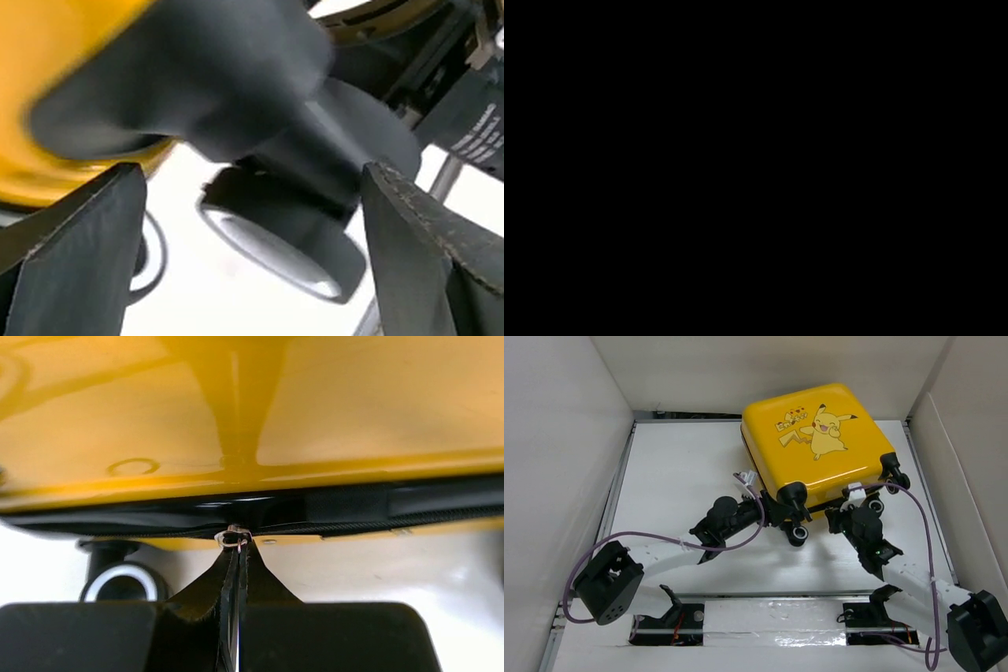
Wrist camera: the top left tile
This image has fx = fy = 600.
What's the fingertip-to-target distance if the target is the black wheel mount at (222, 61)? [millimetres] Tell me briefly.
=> Around 33 millimetres, I'd say.
